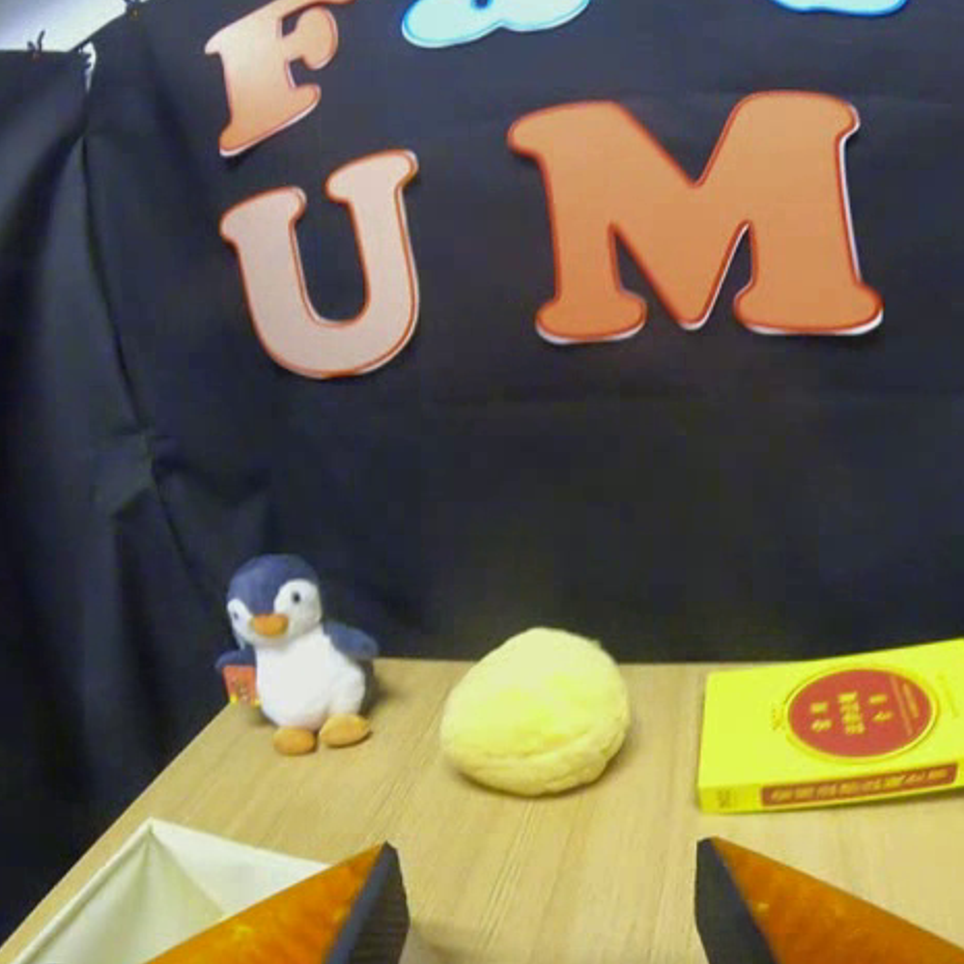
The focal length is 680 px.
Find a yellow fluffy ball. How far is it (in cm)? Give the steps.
Pixel: (537, 712)
Opposite edges: (454, 686), (625, 743)
Apparent size = √((625 − 454)² + (743 − 686)²) = 180 px
Actual size ≈ 15.4 cm
Depth = focal length × actual size ÷ apparent size = 680 × 15.4 ÷ 180 = 58.2 cm
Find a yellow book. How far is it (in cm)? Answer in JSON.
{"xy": [853, 726], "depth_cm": 51.7}
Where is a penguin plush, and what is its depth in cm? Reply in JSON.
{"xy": [297, 651], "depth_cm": 65.2}
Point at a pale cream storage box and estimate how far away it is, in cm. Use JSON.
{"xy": [168, 894], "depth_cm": 34.5}
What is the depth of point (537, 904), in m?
0.455
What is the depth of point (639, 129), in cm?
54.5
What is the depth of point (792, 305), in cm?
59.1
